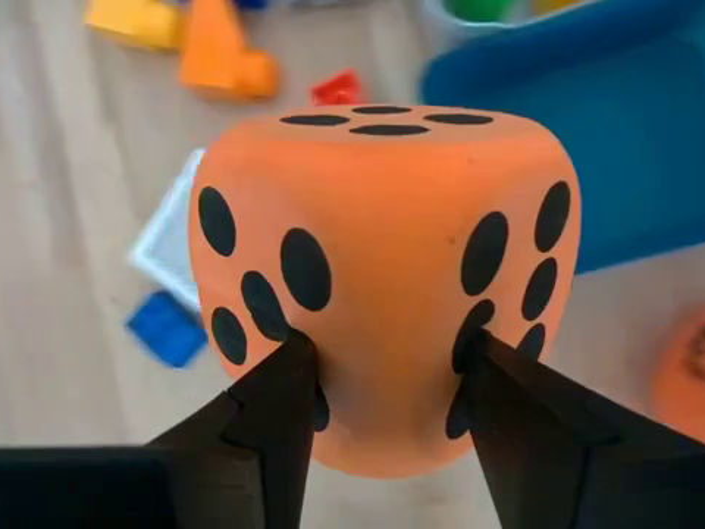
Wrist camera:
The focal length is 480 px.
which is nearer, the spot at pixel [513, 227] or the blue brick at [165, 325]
the spot at pixel [513, 227]
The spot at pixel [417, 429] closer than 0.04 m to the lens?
no
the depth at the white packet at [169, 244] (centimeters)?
31.1 cm
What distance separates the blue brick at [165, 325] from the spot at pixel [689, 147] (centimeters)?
34.4 cm
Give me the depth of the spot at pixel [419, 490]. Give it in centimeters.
31.2 cm
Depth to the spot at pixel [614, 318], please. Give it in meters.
0.295 m
